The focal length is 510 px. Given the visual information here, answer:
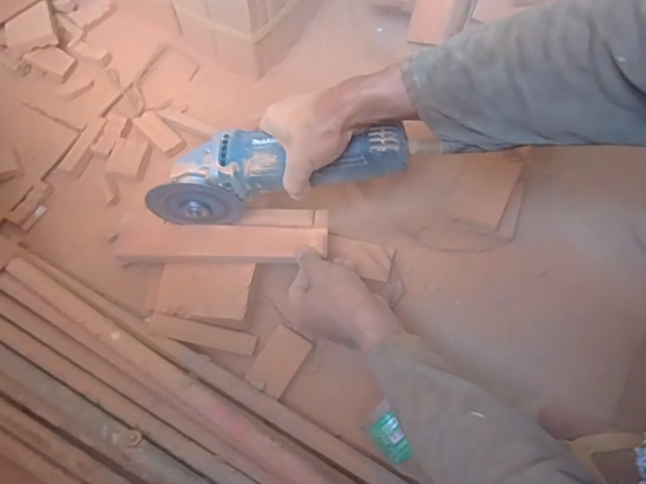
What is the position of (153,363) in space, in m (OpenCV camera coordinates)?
(-0.170, 0.121, 0.517)

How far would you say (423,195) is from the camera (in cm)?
62.3

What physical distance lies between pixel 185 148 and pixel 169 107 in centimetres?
7.2

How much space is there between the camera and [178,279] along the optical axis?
1.892ft

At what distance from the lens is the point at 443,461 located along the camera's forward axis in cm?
37.2

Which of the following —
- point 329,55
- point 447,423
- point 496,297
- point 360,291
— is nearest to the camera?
point 447,423

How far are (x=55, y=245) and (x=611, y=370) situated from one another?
672 mm

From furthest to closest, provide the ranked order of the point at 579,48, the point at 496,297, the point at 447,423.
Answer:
the point at 496,297, the point at 447,423, the point at 579,48

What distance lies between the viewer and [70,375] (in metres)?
0.545

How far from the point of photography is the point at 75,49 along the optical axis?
0.750 meters

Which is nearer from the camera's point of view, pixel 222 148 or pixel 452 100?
pixel 452 100

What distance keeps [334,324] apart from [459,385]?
0.444ft

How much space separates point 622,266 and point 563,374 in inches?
6.20

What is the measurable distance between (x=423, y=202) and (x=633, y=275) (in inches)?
10.34

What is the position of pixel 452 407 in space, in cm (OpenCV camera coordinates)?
(9.8, 12.5, 39.0)

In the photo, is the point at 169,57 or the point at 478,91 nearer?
the point at 478,91

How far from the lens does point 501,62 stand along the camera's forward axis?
371mm

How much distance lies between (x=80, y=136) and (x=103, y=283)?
0.214 meters

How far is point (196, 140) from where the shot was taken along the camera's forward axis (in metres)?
0.698

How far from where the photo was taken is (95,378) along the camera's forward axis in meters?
0.549

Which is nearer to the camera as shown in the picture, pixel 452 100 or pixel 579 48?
pixel 579 48

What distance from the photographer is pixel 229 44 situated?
702mm

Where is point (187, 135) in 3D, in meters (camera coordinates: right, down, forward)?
(-0.185, -0.145, 0.700)
